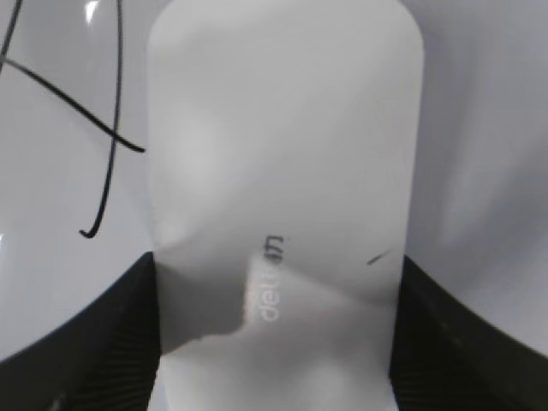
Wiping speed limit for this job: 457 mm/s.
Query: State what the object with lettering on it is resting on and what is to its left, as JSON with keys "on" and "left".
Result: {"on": "white surface", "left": "black lines"}
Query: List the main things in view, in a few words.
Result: White eraser-like block, black marker lines, white surface, dark gripper fingers
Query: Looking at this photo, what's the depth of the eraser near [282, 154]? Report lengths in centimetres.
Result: I'd estimate 9.1 cm.
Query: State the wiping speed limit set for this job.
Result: 457 mm/s
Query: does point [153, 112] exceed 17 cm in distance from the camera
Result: No
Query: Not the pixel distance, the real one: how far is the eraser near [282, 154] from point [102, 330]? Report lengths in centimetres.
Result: I'd say 5.0 cm.
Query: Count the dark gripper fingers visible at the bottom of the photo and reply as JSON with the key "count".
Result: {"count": 2}
